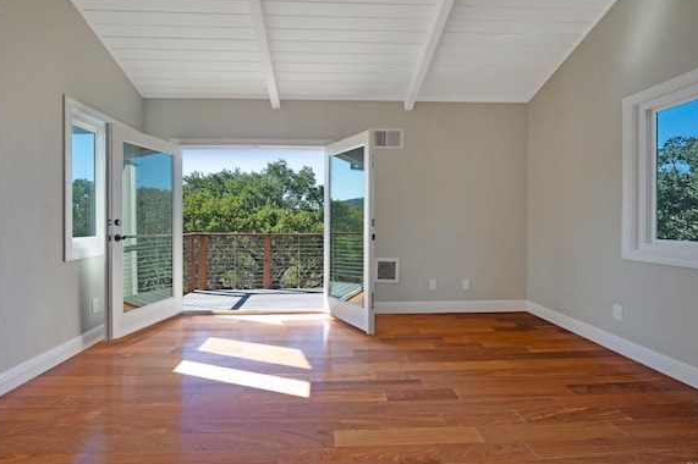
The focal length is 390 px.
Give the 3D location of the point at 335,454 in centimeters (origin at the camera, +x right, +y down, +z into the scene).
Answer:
(-6, 98, 173)

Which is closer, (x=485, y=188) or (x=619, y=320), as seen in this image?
(x=619, y=320)

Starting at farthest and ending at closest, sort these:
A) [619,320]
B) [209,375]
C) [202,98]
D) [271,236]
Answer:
[271,236] → [202,98] → [619,320] → [209,375]

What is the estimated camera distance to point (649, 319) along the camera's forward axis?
2.84 metres

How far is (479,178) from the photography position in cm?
434

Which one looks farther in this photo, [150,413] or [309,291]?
[309,291]

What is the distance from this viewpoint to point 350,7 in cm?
302

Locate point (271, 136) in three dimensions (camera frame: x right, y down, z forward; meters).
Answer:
(-0.83, -1.03, 4.17)

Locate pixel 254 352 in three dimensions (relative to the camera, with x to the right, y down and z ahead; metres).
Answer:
(-0.73, 0.92, 3.01)

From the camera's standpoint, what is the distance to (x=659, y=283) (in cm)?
276

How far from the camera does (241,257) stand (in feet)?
19.0

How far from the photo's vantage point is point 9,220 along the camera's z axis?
2333 mm

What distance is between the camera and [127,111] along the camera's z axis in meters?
3.76

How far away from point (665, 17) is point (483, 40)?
1252mm

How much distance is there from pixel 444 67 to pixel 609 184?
178cm

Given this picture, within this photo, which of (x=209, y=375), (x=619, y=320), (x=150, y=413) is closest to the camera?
(x=150, y=413)

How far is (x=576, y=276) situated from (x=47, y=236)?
4.29 metres

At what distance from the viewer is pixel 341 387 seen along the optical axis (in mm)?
2401

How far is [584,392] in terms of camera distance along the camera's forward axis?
7.80 ft

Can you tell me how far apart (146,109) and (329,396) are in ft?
11.7

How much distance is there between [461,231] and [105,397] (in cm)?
350

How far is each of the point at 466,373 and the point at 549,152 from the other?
254 cm

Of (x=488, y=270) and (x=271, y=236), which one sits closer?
(x=488, y=270)
